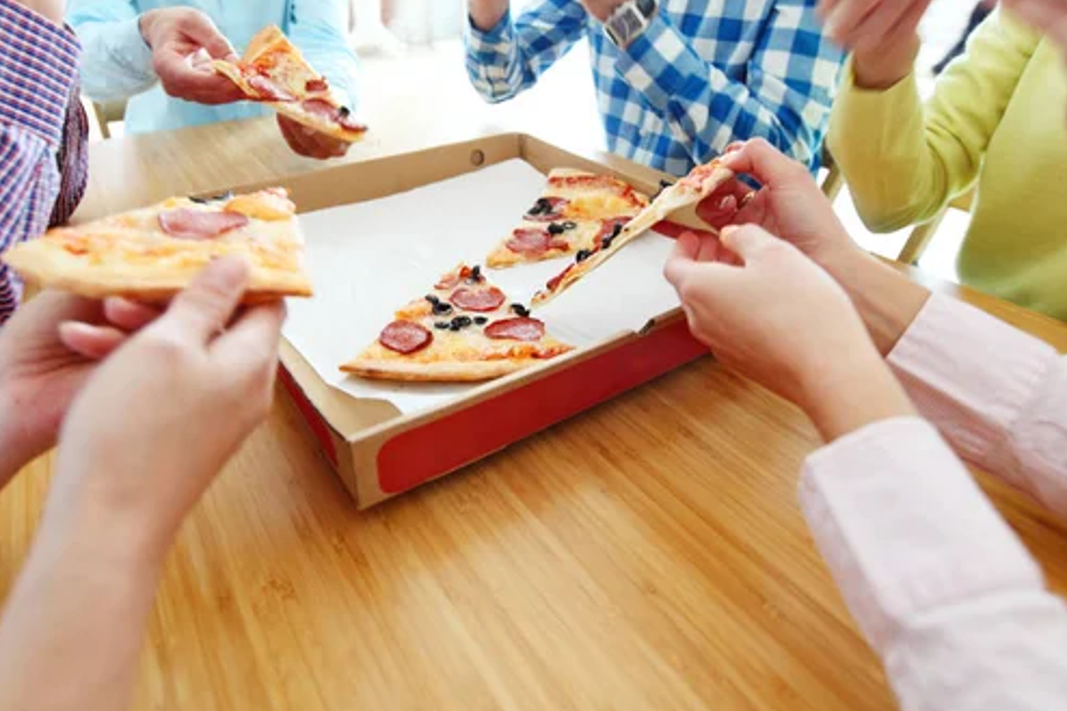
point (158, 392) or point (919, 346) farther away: Point (919, 346)
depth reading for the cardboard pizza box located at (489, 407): 0.653 meters
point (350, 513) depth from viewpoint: 0.640 meters
